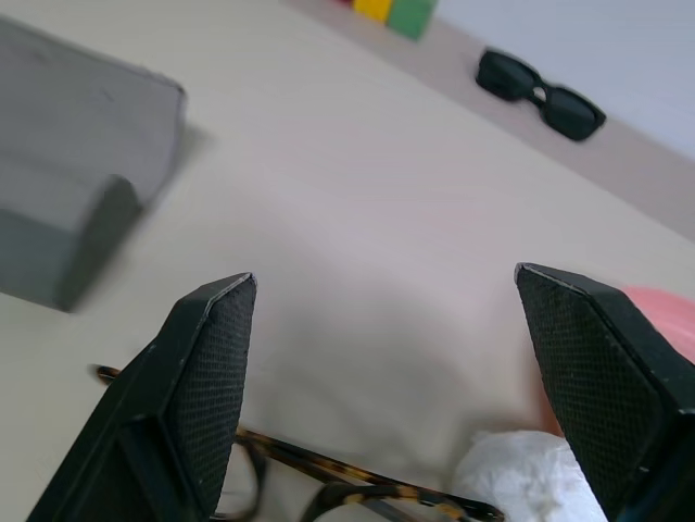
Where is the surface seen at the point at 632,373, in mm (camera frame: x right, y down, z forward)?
(42, 17, 63)

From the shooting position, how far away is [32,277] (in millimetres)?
161

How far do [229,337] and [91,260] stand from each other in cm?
11.7

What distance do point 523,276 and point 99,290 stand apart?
15.8 centimetres

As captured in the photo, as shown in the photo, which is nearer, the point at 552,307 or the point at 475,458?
the point at 552,307

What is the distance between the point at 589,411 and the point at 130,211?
7.36 inches

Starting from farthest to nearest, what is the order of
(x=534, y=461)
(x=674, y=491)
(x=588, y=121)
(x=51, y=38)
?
(x=588, y=121), (x=51, y=38), (x=534, y=461), (x=674, y=491)

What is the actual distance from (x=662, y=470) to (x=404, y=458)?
122mm

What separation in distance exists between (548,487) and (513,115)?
0.391 meters

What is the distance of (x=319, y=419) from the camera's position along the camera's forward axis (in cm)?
16.7

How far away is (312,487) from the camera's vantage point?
0.150m

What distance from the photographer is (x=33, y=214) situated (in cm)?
15.2

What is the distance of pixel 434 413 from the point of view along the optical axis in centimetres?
18.7

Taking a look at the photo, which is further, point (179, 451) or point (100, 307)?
point (100, 307)

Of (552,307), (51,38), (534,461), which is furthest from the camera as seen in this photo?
(51,38)

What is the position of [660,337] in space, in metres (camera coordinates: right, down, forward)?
(0.049, 0.012, 0.067)

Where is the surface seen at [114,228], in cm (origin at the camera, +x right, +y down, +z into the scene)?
(-9.7, -1.3, 17.9)

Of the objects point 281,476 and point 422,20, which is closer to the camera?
point 281,476

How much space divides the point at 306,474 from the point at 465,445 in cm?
7.2

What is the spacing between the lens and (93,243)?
166 millimetres

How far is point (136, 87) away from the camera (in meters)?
0.216

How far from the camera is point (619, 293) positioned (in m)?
0.077

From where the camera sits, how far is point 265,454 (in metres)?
0.152
